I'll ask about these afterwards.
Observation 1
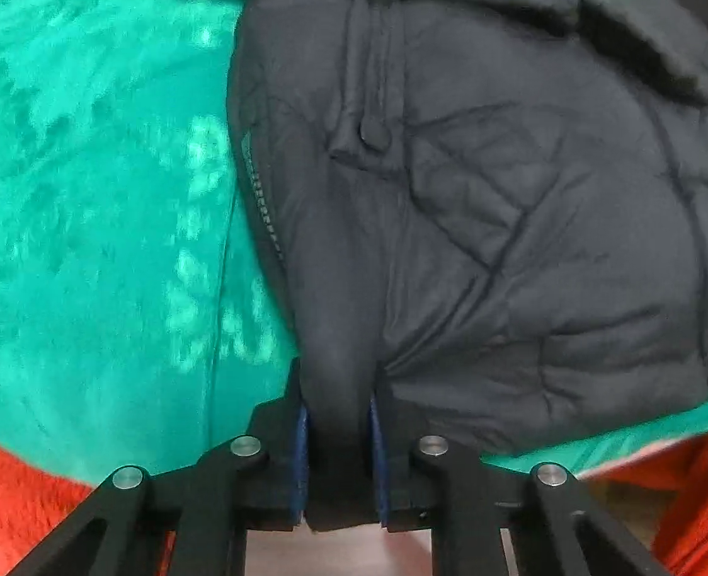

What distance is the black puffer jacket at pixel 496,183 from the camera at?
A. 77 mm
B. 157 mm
B
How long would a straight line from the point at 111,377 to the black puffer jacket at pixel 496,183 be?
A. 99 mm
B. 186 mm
B
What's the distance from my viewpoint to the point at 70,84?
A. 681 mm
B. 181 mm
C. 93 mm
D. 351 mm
B
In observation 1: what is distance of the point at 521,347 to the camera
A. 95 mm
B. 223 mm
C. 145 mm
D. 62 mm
C
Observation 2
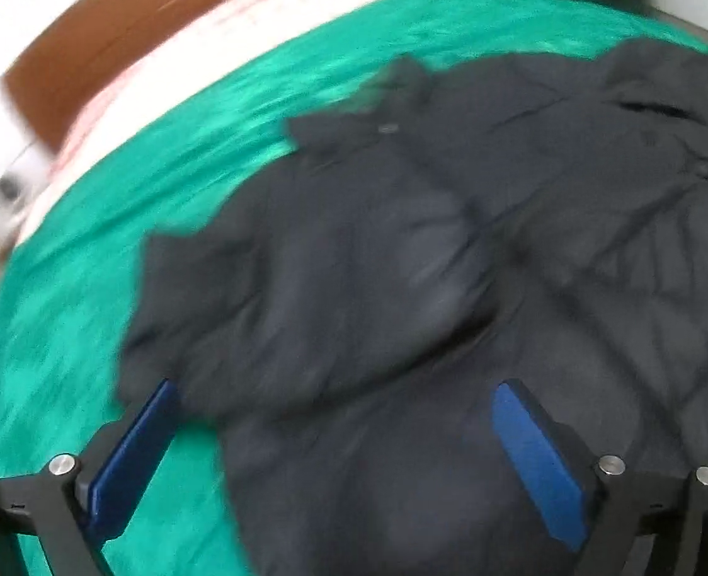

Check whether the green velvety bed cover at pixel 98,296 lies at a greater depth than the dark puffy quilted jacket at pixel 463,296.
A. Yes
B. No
A
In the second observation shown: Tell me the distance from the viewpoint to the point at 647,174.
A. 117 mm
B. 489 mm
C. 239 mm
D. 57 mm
C
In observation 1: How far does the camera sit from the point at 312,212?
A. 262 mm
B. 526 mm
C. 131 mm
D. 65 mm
C
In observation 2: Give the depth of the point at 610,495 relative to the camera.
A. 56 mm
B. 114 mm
A
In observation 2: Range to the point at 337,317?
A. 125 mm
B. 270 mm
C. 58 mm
B
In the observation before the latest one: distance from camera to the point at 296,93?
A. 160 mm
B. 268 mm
A
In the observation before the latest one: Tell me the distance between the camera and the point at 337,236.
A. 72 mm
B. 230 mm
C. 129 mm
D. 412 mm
C
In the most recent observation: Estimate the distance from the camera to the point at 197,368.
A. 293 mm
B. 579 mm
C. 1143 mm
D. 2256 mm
A
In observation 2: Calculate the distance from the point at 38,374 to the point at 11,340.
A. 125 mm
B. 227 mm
B
